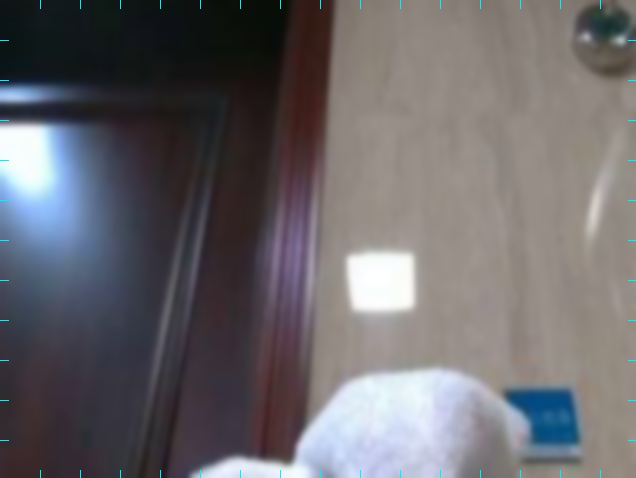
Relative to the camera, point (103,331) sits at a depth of 0.790 meters.
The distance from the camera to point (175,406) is 0.723 meters.
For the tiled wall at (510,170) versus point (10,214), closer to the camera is the tiled wall at (510,170).
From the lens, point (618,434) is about 0.539 meters away.
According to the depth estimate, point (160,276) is 0.830 meters from the camera.
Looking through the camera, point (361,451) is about 0.192 meters away.
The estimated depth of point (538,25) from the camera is 0.866 meters.
